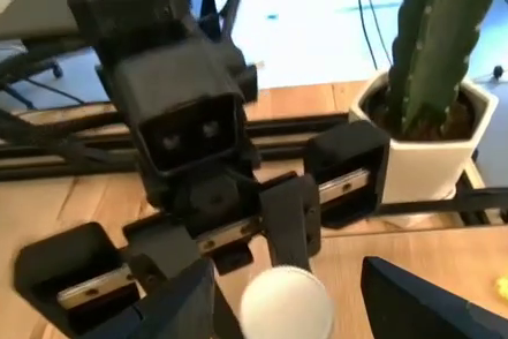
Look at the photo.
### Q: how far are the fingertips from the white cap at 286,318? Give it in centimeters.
approximately 1.4 cm

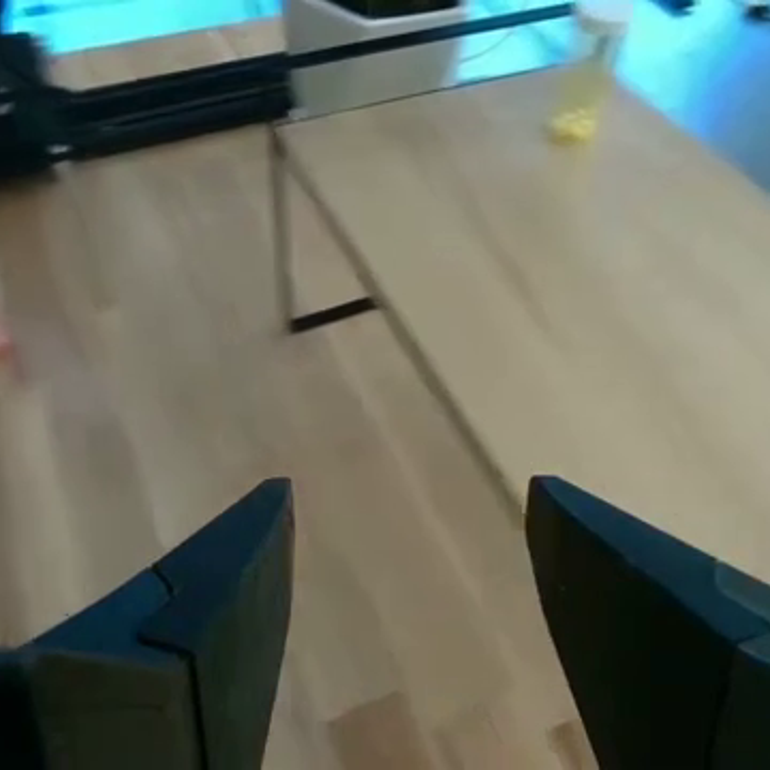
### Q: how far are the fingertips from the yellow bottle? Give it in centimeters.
approximately 33.3 cm

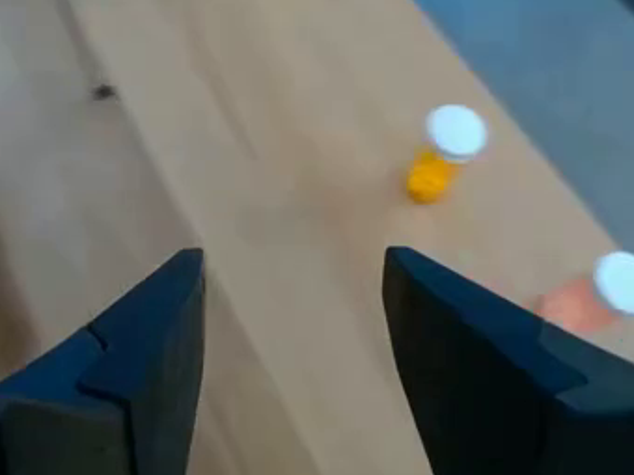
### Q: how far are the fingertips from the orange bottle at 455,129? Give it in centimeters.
approximately 19.2 cm

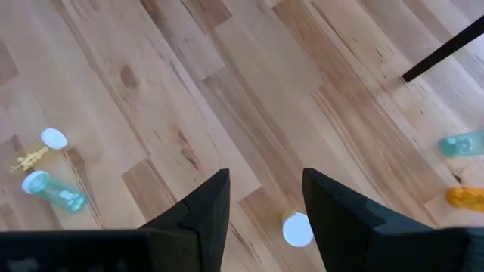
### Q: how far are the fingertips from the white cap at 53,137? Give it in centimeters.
approximately 29.2 cm

